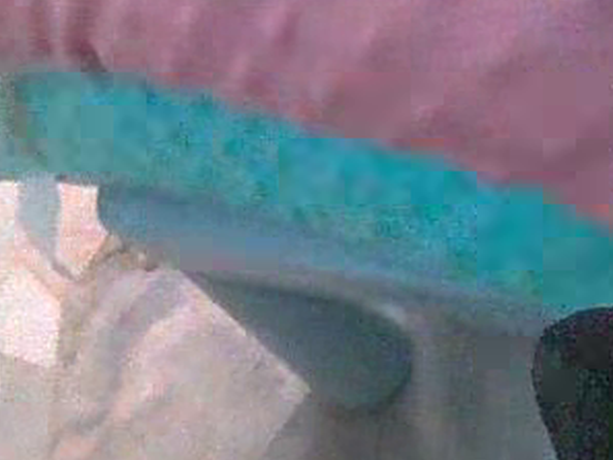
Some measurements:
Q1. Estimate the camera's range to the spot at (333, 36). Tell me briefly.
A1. Roughly 17.2 centimeters from the viewpoint.

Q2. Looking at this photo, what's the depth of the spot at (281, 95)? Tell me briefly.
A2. Roughly 19.1 centimeters from the viewpoint.

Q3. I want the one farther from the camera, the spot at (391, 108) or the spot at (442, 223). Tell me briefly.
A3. the spot at (442, 223)

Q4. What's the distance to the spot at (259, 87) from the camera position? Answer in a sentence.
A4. It's roughly 19.5 centimeters from the lens.

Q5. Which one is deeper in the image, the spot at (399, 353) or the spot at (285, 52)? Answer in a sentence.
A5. The spot at (399, 353) is the farther one.

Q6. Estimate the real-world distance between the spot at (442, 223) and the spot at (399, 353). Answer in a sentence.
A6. The distance is about 43.5 centimeters.

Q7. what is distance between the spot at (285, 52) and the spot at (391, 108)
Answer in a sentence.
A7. My estimate is 2.8 centimeters.

